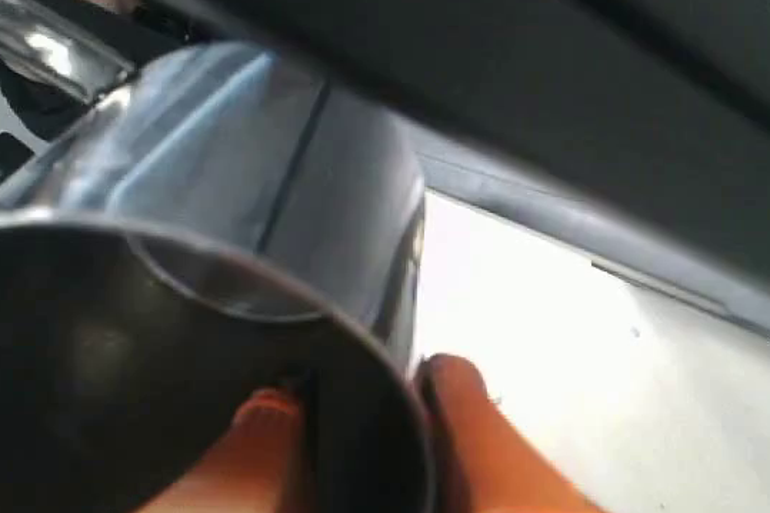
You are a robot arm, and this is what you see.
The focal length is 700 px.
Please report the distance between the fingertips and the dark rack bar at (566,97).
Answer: around 8.3 centimeters
